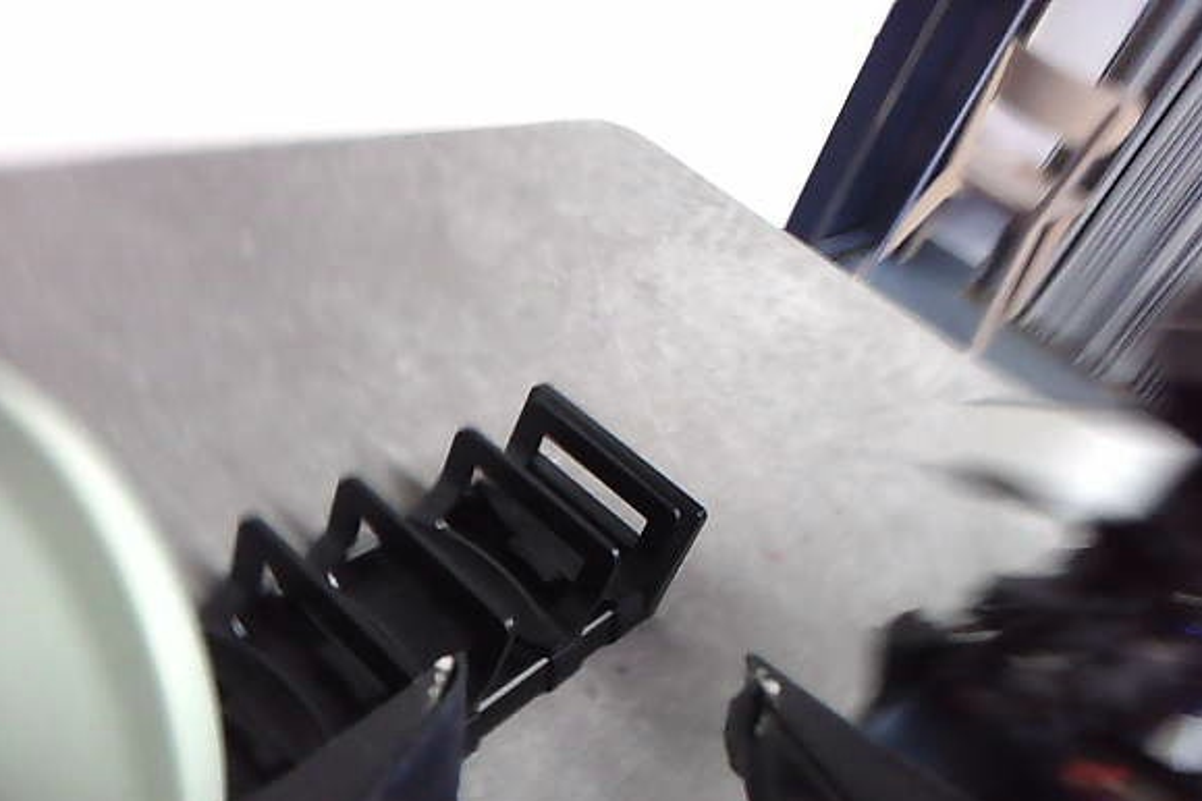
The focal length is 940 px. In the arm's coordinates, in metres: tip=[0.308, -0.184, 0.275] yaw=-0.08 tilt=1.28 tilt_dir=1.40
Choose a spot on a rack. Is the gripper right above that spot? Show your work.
Rack: pixel (484, 561)
Where the gripper would land: below the picture
Offset right in the picture ~ 0.002 m
Offset up in the picture ~ 0.271 m
Picture right, in the arm's axes = (cos(yaw), sin(yaw)) = (cos(-0.08), sin(-0.08)) = (0.997, -0.080)
Picture up, in the arm's axes = (-sin(yaw), cos(yaw)) = (0.080, 0.997)
Move = offset right * picture right + offset up * picture up = 0.002 * (0.997, -0.080) + 0.271 * (0.080, 0.997) = (0.024, 0.270) m
Target = tip + move = (0.308, -0.184) + (0.024, 0.270) = (0.332, 0.086) m
Length of the move = sqrt(0.024**2 + 0.270**2) = 0.271 m
Lined up (within 0.02 m)? 0.271 >= 0.02, so no
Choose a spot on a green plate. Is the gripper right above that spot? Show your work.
Green plate: pixel (25, 623)
Where the gripper would land: below the picture
Offset right in the picture ~ -0.129 m
Offset up in the picture ~ 0.106 m
Picture right, in the arm's axes = (cos(yaw), sin(yaw)) = (cos(-0.08), sin(-0.08)) = (0.997, -0.080)
Picture up, in the arm's axes = (-sin(yaw), cos(yaw)) = (0.080, 0.997)
Move = offset right * picture right + offset up * picture up = -0.129 * (0.997, -0.080) + 0.106 * (0.080, 0.997) = (-0.120, 0.116) m
Target = tip + move = (0.308, -0.184) + (-0.120, 0.116) = (0.188, -0.068) m
Length of the move = sqrt((-0.120)**2 + 0.116**2) = 0.167 m
Lined up (within 0.02 m)? 0.167 >= 0.02, so no
